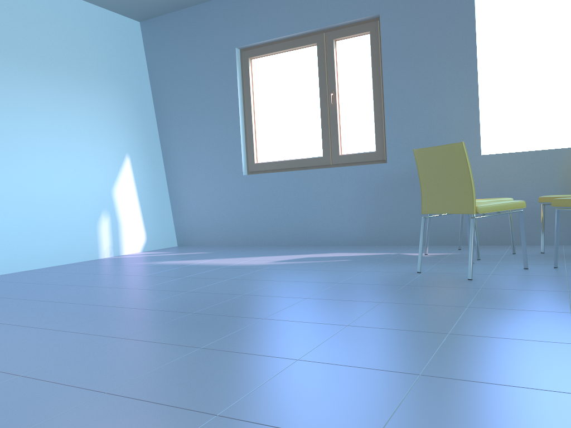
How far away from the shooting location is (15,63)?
13.4ft

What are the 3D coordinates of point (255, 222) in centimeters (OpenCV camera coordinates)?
(-30, 9, 491)

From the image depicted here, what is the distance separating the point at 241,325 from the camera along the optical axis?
187cm

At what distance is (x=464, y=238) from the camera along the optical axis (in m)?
3.97

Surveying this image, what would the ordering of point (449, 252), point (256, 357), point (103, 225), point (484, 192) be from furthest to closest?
point (103, 225)
point (484, 192)
point (449, 252)
point (256, 357)

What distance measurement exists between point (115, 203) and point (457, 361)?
4.04 metres

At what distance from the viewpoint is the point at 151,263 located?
395 cm

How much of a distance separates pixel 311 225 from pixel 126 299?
2.38m

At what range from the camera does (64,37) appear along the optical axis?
4564 mm

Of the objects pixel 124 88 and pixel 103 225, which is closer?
pixel 103 225

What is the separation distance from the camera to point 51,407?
1192 millimetres

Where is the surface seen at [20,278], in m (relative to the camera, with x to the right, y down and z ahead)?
(-1.89, 0.46, 3.53)

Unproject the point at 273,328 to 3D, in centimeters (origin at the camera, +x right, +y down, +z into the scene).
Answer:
(-4, 42, 179)

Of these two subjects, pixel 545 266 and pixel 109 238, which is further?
pixel 109 238

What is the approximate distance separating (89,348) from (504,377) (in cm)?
129

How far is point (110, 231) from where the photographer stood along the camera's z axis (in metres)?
4.67

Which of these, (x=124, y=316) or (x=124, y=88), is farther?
(x=124, y=88)

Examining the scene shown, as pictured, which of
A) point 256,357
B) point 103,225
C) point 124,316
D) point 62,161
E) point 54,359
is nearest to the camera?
point 256,357

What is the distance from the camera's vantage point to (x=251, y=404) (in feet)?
3.75

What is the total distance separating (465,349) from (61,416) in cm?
109

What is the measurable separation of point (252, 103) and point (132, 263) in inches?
77.4

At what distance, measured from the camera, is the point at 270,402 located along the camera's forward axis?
1148 millimetres

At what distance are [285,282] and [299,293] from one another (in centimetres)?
33
